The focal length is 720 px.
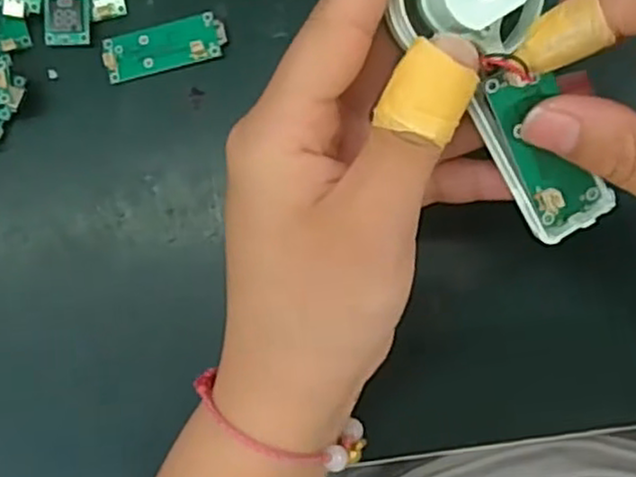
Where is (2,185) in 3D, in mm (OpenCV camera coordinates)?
(-133, -23, 301)

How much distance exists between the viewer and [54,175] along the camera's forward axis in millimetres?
299

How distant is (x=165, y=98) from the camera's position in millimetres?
294

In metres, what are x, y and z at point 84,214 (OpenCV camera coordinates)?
(-0.097, -0.010, 0.296)

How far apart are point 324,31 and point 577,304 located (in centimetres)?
16.6

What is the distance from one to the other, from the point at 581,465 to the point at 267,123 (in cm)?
27.4

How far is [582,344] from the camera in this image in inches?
11.15

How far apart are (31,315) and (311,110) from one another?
0.576 ft

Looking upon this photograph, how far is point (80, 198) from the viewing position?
297mm

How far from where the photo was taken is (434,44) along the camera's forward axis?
6.81 inches

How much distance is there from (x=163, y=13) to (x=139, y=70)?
26 millimetres

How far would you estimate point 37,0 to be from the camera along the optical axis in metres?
0.29

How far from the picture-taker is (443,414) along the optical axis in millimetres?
284

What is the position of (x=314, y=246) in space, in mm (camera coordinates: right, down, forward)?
(-1, 2, 179)

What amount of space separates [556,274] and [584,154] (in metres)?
0.10

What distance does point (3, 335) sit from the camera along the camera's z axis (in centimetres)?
29.7

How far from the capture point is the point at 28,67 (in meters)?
0.30
